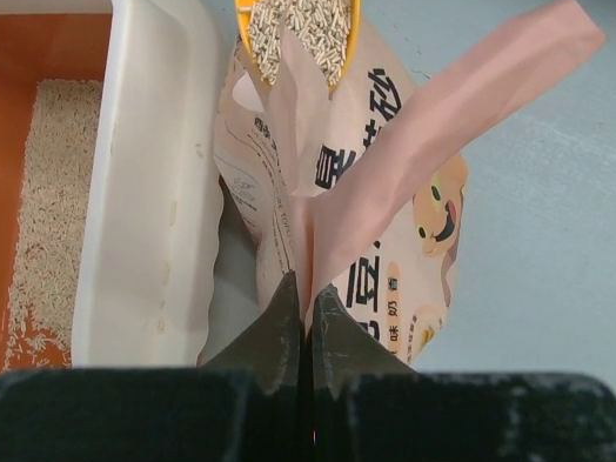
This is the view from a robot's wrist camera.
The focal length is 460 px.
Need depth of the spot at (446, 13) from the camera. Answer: The camera is 14.6 in from the spot at (446, 13).
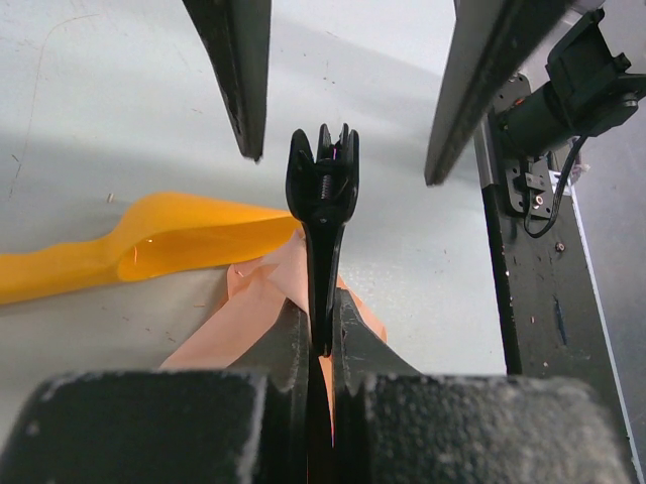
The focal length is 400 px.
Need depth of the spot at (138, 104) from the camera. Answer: The camera is 11.8 in from the spot at (138, 104).
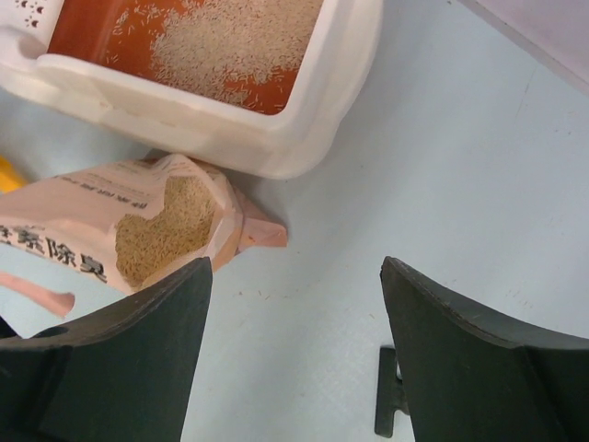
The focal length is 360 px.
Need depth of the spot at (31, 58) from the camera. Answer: The camera is 14.3 in from the spot at (31, 58).
